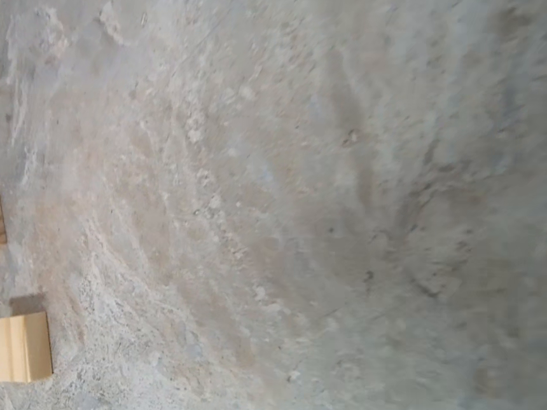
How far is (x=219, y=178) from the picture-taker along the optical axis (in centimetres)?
15.8

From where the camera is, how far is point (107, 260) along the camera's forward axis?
6.91 inches

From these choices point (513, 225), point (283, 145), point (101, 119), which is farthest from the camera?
point (101, 119)

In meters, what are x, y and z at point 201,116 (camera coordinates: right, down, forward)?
(-0.028, -0.031, 0.162)

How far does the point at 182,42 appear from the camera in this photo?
0.167 m

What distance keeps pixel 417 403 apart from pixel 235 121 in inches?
3.85

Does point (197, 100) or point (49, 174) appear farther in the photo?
point (49, 174)

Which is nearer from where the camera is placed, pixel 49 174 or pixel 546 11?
pixel 546 11

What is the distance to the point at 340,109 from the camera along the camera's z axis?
14.5 centimetres

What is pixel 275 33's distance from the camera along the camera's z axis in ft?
0.504

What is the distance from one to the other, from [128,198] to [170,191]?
0.022 metres

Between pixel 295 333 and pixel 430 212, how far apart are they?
51mm

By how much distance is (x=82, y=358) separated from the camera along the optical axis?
179mm

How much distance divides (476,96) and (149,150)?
0.106 m

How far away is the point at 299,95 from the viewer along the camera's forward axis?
0.149 meters

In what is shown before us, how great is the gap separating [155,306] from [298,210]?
6.7cm

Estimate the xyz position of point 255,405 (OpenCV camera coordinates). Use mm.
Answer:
(-7, 65, 149)

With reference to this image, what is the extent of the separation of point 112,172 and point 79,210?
0.083 ft

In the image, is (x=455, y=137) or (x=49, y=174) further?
(x=49, y=174)

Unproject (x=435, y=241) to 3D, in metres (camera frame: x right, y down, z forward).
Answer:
(0.041, 0.010, 0.134)

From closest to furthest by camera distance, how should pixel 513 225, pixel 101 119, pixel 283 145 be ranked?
pixel 513 225
pixel 283 145
pixel 101 119

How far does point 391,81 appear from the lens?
0.461 ft

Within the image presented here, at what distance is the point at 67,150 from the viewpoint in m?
0.188
